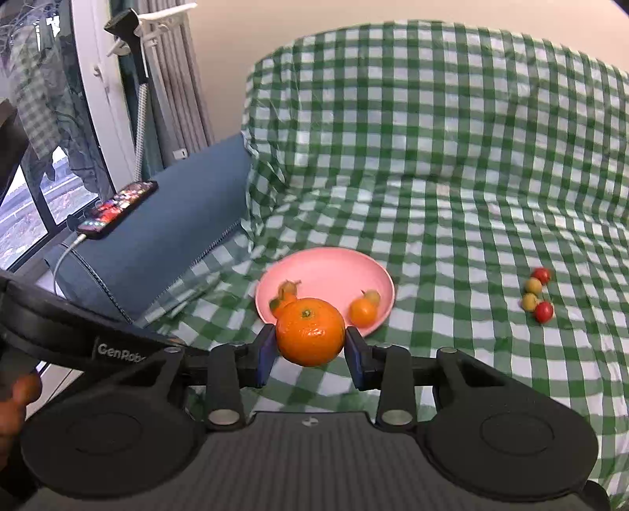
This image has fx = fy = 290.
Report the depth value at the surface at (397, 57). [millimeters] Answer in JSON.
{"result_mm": 559}
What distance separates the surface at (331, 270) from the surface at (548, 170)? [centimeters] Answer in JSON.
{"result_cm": 60.0}
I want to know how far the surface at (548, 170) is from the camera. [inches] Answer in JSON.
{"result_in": 20.5}
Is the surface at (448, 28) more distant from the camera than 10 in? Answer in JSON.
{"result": true}
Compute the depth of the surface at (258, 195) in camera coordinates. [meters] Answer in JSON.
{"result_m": 0.631}
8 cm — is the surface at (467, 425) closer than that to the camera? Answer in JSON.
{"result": true}
